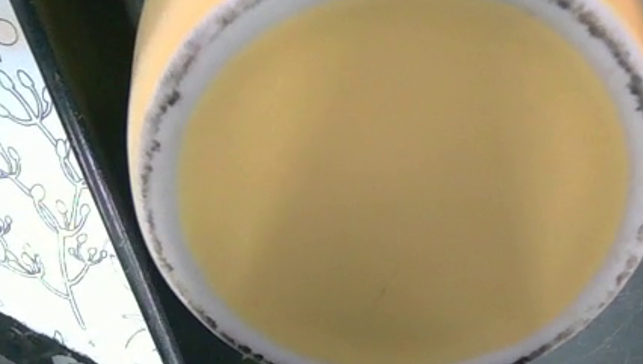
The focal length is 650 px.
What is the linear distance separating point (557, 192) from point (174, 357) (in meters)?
0.154

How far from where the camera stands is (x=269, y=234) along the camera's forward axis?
7.0 cm

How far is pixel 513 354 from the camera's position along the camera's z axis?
0.246ft

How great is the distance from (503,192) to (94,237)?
165 millimetres

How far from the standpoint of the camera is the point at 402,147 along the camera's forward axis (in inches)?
2.48

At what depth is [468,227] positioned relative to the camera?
67mm

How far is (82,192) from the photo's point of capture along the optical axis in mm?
196

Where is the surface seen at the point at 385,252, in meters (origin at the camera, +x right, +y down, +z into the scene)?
(0.007, 0.008, 0.069)

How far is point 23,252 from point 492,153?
184mm

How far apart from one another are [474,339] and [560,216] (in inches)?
0.71

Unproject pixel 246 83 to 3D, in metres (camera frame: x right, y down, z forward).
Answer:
(-0.007, -0.009, 0.062)

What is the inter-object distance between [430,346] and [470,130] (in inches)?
1.11

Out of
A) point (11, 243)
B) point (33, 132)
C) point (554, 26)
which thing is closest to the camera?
point (554, 26)

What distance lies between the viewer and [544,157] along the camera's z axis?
6.3 cm

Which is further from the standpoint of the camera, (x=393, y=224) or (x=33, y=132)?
(x=33, y=132)

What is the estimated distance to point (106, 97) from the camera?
0.160m

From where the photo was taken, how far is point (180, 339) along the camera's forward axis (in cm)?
19.1

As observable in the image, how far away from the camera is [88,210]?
0.199 metres

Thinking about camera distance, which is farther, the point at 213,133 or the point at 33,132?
the point at 33,132

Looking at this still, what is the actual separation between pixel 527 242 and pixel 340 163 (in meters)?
0.022

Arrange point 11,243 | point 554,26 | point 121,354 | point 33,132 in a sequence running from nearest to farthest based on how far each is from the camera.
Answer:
1. point 554,26
2. point 33,132
3. point 11,243
4. point 121,354

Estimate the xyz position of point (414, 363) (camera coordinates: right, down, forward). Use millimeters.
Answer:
(11, 22, 78)

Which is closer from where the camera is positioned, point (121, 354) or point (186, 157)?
point (186, 157)
